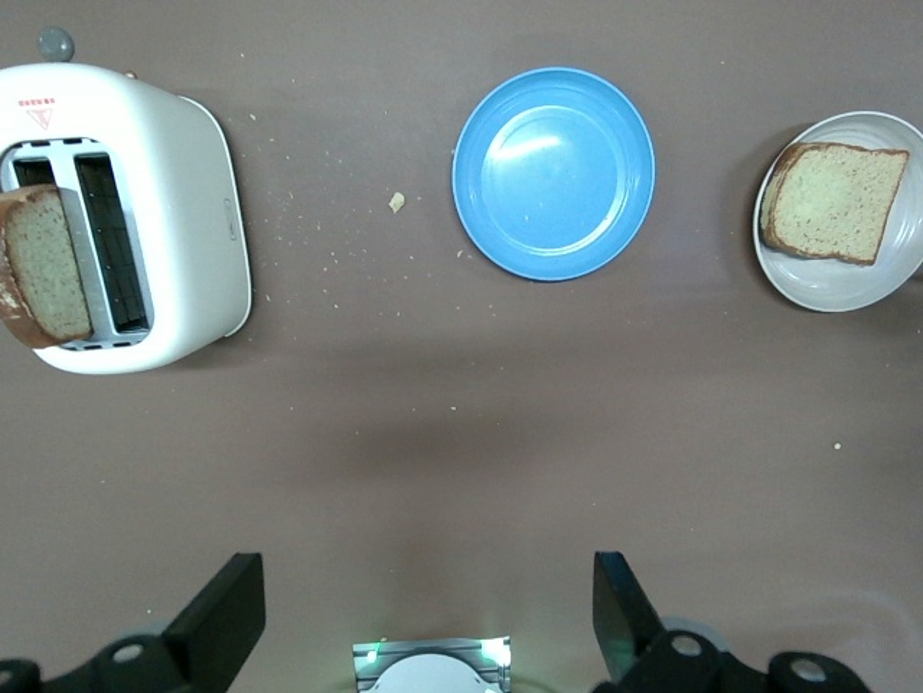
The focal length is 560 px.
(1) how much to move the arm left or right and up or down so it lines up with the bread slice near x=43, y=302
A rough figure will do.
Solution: 11 inches left, 3 inches up
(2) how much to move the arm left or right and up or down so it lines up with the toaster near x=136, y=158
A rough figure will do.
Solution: 9 inches left, 7 inches up
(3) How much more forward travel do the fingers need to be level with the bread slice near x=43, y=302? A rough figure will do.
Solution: 8 inches
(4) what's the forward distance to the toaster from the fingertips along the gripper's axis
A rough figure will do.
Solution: 10 inches
